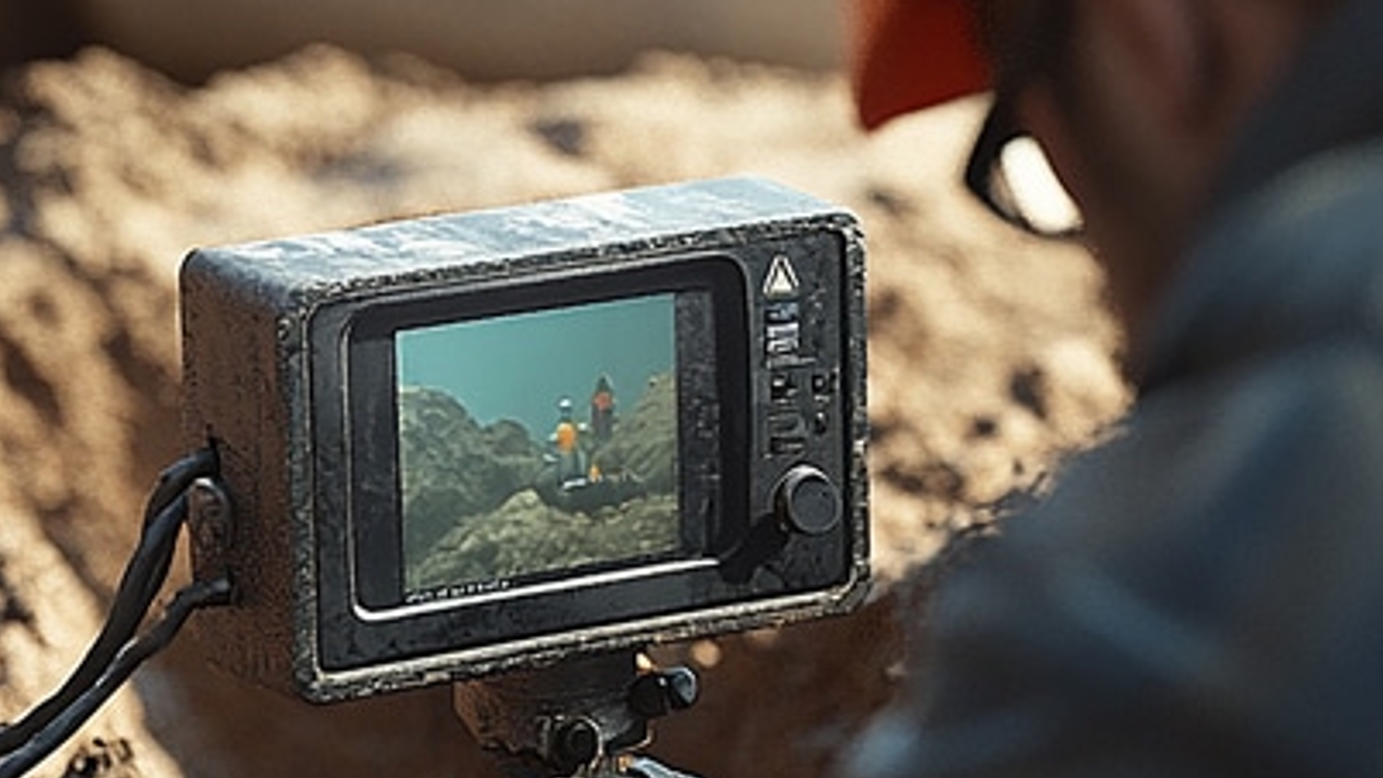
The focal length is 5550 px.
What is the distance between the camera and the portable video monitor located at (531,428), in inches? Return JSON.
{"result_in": 60.1}
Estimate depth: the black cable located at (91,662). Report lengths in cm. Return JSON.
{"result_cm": 153.8}
